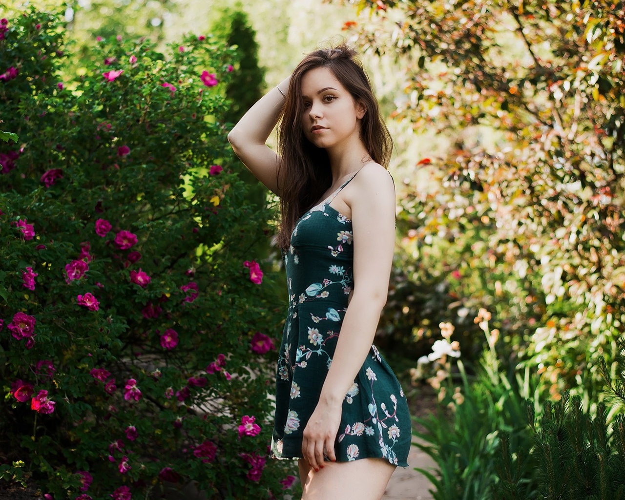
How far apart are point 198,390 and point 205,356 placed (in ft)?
0.46

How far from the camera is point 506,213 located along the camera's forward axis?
3.80 metres

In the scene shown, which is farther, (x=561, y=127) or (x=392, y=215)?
(x=561, y=127)

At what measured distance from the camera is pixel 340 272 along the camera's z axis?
165cm

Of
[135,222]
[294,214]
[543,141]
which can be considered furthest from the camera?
[543,141]

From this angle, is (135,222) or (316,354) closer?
(316,354)

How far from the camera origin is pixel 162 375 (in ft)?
8.72

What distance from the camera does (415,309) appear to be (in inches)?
260

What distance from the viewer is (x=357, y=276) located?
1.56 meters

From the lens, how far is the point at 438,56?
12.4 feet

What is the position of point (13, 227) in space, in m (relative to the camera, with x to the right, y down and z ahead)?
(-1.01, -0.08, 2.29)

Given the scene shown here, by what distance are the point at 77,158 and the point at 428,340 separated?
4791 mm

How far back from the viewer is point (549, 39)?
4086 mm

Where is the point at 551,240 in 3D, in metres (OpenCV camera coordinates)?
(1.35, -0.05, 3.83)

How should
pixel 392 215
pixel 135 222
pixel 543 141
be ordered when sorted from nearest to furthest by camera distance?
1. pixel 392 215
2. pixel 135 222
3. pixel 543 141

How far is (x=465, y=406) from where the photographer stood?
152 inches

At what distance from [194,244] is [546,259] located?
1.97 metres

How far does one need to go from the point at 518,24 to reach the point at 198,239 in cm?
217

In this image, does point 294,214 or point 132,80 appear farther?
point 132,80

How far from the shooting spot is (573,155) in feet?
12.0

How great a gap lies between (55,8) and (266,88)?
5170 mm

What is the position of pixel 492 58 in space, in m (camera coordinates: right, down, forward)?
(1.24, -1.31, 4.67)

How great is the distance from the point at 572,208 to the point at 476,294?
2471 mm
